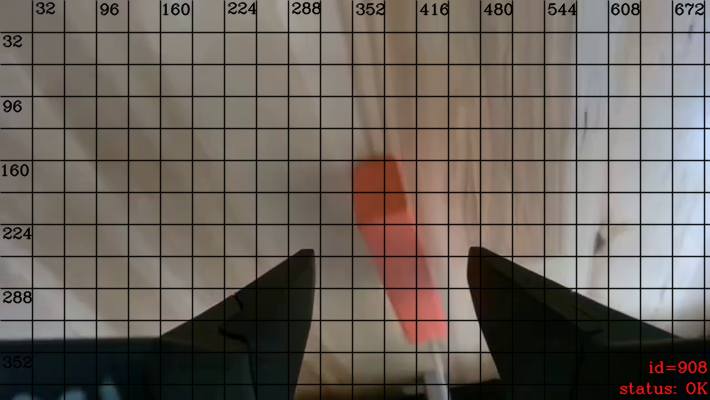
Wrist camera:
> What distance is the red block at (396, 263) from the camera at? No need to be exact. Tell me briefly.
About 11 cm.
